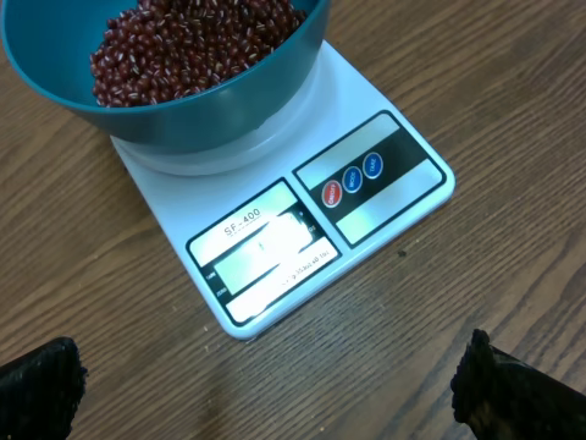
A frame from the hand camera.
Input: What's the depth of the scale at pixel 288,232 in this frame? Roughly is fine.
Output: About 9 inches.
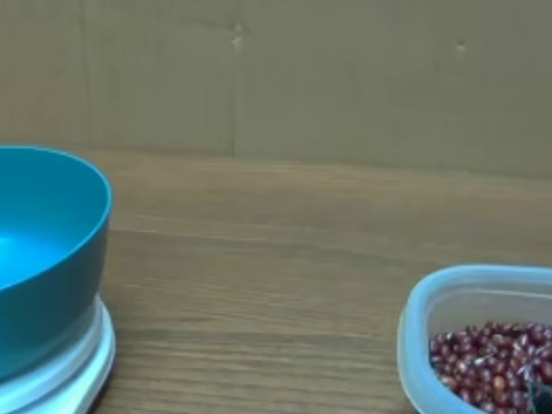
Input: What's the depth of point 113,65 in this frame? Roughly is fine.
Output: About 25 inches.
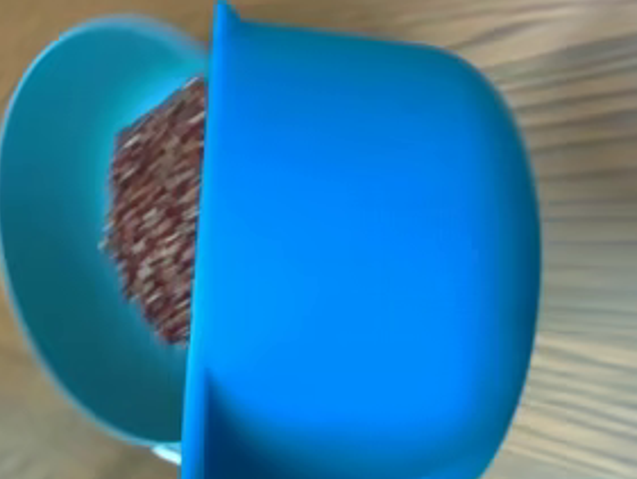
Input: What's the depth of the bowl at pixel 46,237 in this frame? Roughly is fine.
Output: About 13 inches.
